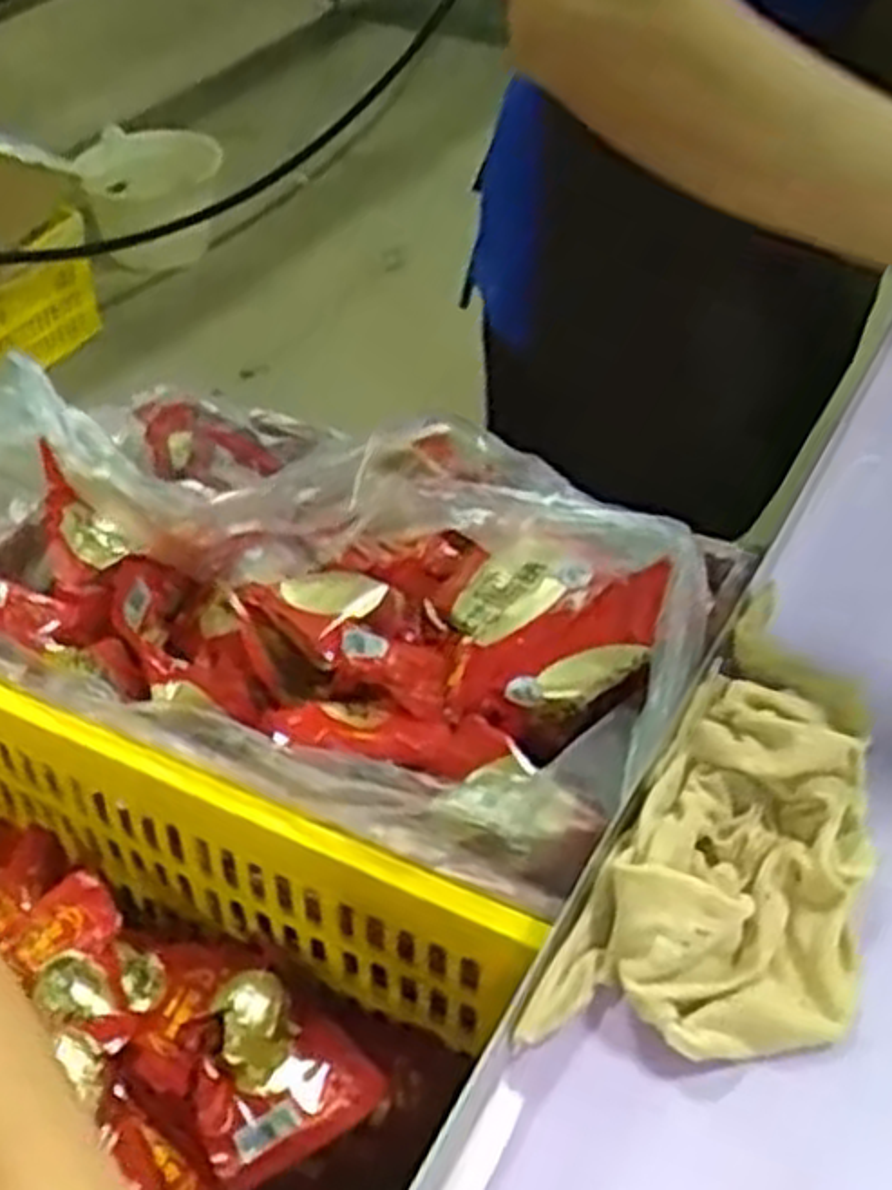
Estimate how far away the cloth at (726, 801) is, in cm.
58.3
